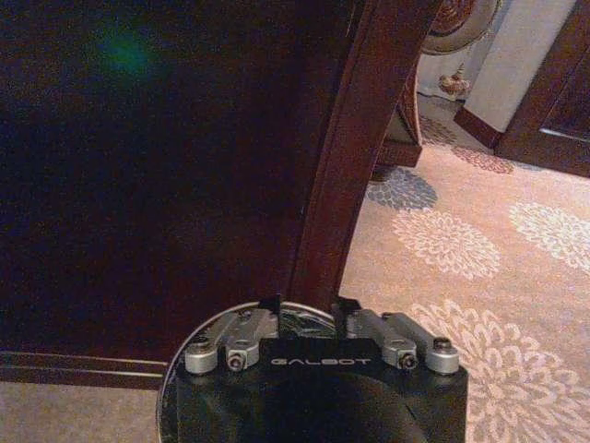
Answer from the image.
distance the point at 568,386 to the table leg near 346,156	72.4 centimeters
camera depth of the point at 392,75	36.0 centimeters
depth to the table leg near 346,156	41.5 centimeters
